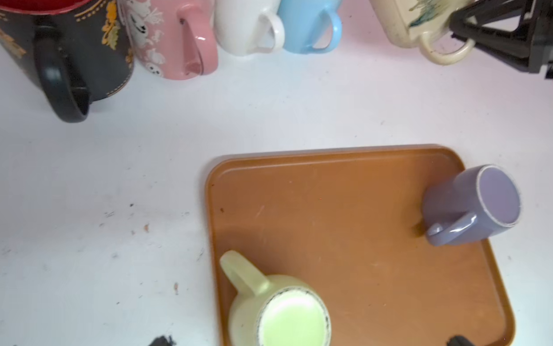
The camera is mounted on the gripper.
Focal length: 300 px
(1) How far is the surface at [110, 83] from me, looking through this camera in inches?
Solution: approximately 13.1 inches
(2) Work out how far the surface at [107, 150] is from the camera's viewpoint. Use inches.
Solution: approximately 13.0 inches
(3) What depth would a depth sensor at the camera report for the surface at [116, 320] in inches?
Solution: approximately 11.0 inches
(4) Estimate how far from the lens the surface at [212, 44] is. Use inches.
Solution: approximately 11.1 inches
